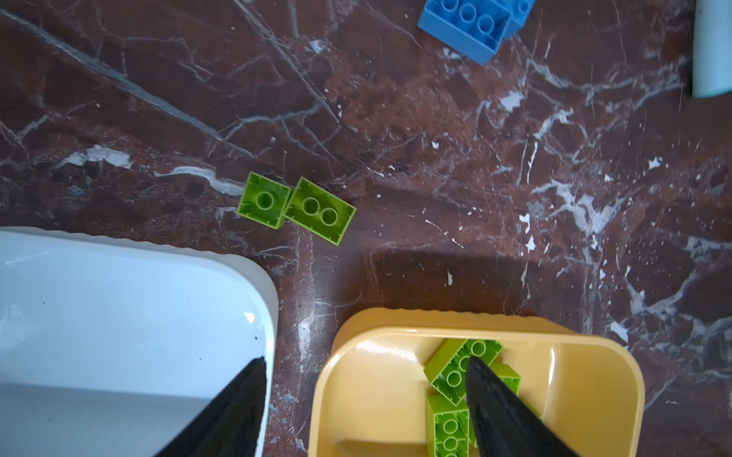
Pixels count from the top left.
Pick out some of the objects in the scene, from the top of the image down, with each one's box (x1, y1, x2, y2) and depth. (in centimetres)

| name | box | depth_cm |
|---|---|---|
| blue toy brick | [418, 0, 533, 65] | 19.9 |
| green toy brick | [236, 172, 292, 229] | 19.7 |
| green toy brick | [285, 177, 356, 246] | 20.1 |
| yellow plastic bin | [309, 308, 645, 457] | 23.4 |
| green toy brick | [424, 339, 503, 406] | 21.9 |
| green toy brick | [426, 395, 470, 457] | 22.6 |

